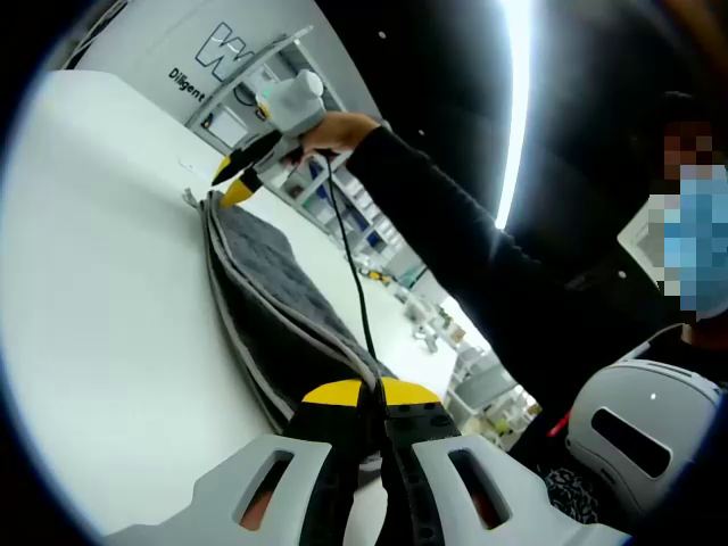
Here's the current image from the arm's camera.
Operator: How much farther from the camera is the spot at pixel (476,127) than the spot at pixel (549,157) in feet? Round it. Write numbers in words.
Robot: two feet
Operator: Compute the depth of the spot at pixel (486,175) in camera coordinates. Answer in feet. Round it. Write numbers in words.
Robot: ten feet
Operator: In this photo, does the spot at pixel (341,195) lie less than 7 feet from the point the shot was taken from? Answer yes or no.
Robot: no
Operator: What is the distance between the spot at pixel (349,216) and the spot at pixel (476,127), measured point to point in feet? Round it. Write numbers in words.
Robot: nine feet
